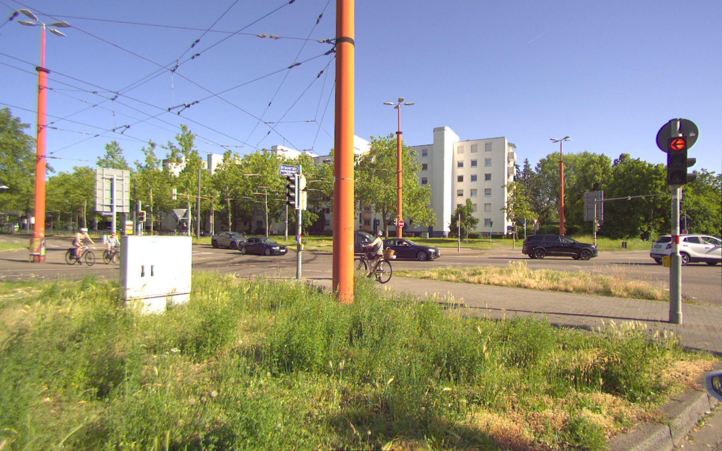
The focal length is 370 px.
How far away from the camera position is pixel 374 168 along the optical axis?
55.0 meters

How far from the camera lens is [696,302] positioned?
8.26 m

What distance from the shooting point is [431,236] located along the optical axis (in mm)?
63588

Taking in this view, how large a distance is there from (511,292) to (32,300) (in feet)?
34.8

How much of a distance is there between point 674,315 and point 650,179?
6057 centimetres

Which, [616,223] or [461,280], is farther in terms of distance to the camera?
[616,223]

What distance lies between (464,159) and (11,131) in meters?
74.5

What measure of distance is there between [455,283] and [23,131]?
74.0 metres

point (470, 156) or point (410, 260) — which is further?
point (470, 156)

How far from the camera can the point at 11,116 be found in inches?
2181

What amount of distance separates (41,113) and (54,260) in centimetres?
779

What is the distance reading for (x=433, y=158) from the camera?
71.2 m

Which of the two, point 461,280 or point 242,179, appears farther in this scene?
point 242,179

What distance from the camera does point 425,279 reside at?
1216 centimetres

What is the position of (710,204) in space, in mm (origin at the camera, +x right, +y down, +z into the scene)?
(55920, -3711, 59698)

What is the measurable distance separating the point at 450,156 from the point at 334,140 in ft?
229

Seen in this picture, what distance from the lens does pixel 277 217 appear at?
7497 centimetres

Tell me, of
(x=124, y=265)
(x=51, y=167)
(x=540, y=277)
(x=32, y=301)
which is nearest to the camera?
(x=124, y=265)

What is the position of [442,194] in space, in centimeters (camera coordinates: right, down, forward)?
(1501, -627, 7047)

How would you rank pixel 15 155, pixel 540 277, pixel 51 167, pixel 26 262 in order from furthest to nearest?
1. pixel 51 167
2. pixel 15 155
3. pixel 26 262
4. pixel 540 277

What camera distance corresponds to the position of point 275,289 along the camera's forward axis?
25.6 ft

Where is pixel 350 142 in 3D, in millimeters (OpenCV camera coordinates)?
(-284, -1720, 7753)

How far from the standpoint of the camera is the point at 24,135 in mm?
56549
